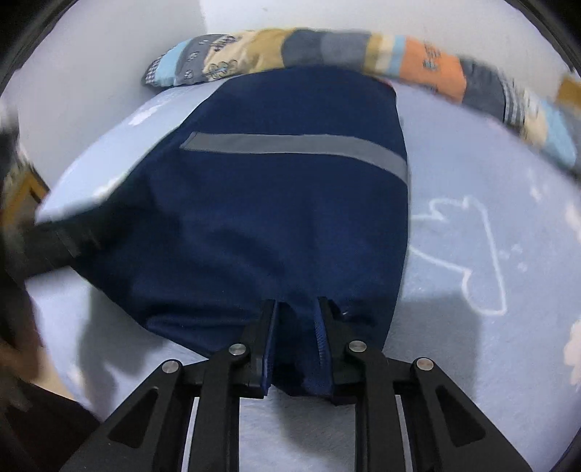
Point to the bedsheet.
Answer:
[490,236]

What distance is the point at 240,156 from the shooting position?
0.526 feet

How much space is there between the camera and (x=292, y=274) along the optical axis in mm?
125

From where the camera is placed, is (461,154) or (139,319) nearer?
(139,319)

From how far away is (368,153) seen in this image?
15.4 cm

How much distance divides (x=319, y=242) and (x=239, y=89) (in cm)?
21.4

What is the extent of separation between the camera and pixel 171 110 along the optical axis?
0.418 m

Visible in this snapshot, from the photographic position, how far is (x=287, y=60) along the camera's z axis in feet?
1.400

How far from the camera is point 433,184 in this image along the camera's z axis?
0.197m

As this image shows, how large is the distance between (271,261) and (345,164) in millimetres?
87

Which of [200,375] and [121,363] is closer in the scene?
[200,375]

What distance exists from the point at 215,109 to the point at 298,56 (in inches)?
16.24

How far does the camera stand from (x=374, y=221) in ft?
0.439

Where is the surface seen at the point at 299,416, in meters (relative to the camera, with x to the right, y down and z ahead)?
(0.003, 0.102, 0.109)

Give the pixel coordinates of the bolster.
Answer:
[326, 47]

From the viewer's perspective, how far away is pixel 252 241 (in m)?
0.134

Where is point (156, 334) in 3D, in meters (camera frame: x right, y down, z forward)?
(-0.094, 0.058, 0.125)

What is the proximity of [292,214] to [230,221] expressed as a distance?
0.130 feet

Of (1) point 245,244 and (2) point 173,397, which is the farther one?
(1) point 245,244
